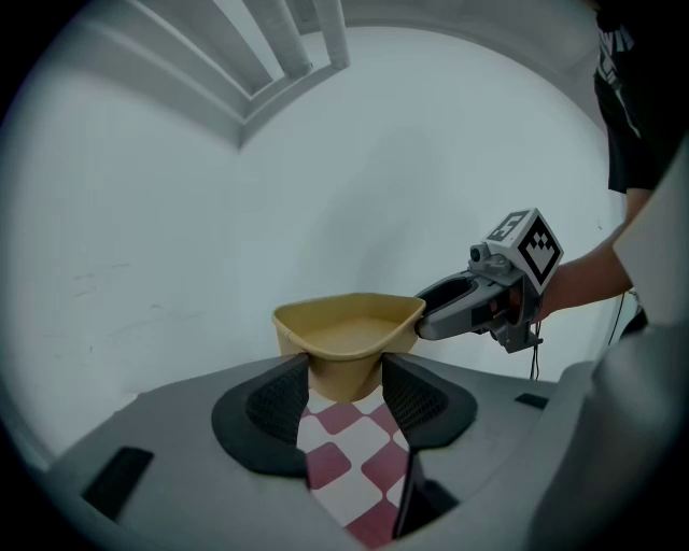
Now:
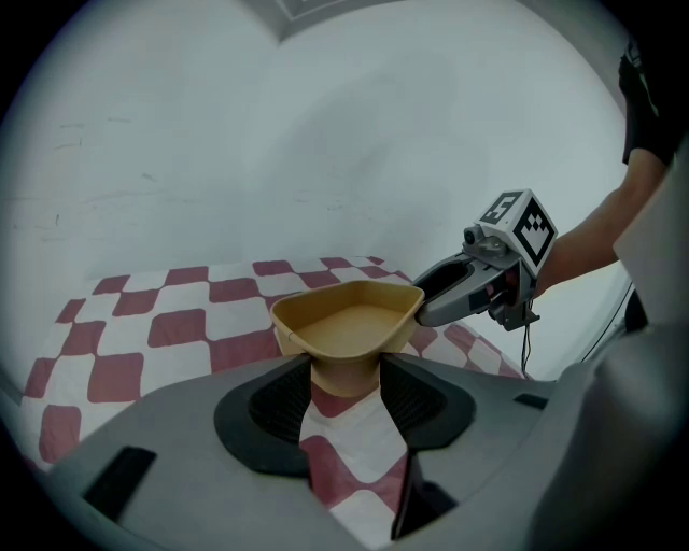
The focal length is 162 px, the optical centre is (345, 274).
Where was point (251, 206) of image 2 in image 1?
[248, 305]
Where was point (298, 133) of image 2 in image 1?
[273, 241]
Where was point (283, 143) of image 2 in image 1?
[263, 251]
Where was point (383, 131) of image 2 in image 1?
[341, 224]
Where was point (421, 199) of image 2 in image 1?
[390, 274]
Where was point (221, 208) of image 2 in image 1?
[223, 314]
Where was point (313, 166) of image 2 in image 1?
[291, 267]
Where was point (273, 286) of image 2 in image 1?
hidden
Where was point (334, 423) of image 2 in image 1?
[320, 493]
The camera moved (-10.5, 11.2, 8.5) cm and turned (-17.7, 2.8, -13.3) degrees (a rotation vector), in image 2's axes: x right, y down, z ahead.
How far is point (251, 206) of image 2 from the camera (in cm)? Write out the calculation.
In image 1: (248, 305)
Lens distortion: too large to triangulate
Depth ≈ 61.1 cm
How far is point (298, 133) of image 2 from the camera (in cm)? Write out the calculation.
In image 1: (273, 241)
Lens distortion: too large to triangulate
Depth ≈ 46.7 cm
